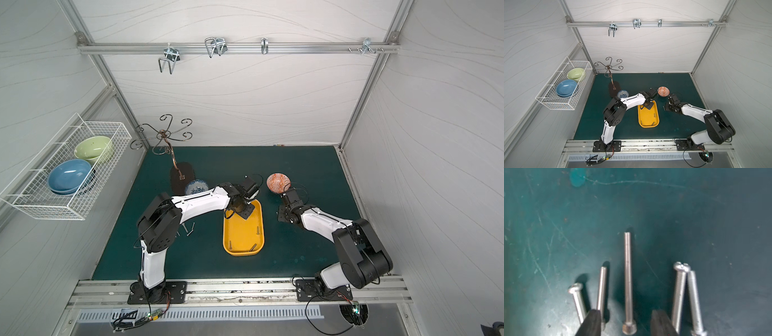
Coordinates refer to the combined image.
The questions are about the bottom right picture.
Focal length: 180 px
How far would I have to move to get from the long screw at [626, 283] to the point at [750, 274] in a straight line (cm)? Format: JSON
Answer: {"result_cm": 7.1}
Could you estimate how far the point at [676, 172] is from the camera (cm)? Format: JSON
Answer: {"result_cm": 10.5}
From where this photo was taken, how far away is the long screw at [626, 283] (cm)? Format: JSON
Answer: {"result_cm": 11.3}
Estimate the distance that separates the point at [663, 187] and the point at [688, 304]. [cm] Format: JSON
Answer: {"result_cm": 6.8}
So is the point at [688, 304] further from the camera than 20 cm, would you say? Format: JSON
Answer: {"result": false}
What's the distance from my viewpoint to the point at [663, 187] (cm)? Format: JSON
Answer: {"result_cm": 10.7}
